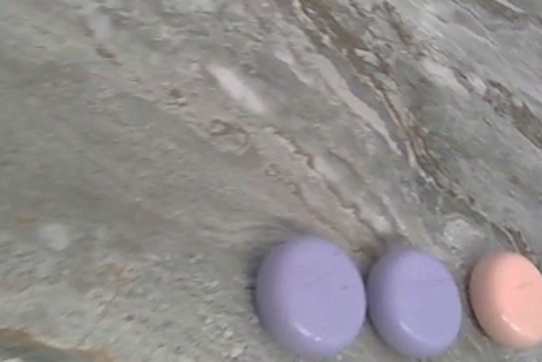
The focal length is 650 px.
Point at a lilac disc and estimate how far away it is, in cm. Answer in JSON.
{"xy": [309, 284], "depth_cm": 25.8}
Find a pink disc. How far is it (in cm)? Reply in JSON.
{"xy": [511, 304], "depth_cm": 32.0}
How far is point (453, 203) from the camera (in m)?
0.355
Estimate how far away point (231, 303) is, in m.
0.260
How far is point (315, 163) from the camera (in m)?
0.311
